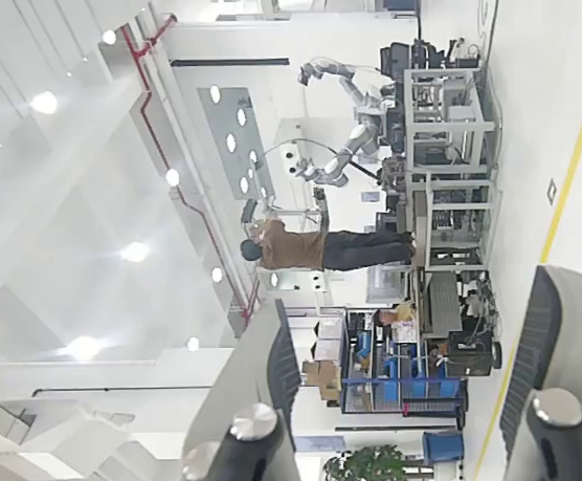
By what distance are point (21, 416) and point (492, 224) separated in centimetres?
427.5

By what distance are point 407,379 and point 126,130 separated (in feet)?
14.10

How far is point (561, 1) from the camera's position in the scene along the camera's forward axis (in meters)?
2.44

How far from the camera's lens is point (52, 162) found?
4.89 meters

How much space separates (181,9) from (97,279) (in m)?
3.33

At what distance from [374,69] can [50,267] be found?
380.7 centimetres

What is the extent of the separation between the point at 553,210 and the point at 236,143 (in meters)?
4.79

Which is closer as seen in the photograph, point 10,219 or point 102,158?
point 10,219

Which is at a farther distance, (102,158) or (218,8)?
(218,8)

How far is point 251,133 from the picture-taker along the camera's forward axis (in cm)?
655.2

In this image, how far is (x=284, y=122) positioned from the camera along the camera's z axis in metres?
6.35

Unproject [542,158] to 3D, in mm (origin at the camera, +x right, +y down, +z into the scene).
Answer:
(1552, -506, 2681)

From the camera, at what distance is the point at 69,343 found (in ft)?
17.09

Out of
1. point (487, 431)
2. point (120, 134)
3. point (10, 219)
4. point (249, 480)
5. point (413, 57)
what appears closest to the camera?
point (249, 480)

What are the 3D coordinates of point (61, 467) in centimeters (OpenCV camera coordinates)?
(-175.4, 183.2, 400.0)

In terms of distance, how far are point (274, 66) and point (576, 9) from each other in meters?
4.48

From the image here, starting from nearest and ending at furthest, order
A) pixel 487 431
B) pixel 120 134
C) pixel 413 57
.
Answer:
pixel 487 431
pixel 413 57
pixel 120 134

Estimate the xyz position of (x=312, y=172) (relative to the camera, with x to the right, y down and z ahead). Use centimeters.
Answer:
(24.2, -57.4, 431.7)

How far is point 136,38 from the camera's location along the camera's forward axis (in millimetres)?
6099

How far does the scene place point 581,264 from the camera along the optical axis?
2053mm

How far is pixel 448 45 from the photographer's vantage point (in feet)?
18.45

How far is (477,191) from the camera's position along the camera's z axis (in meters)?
4.20

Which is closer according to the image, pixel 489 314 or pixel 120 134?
pixel 489 314
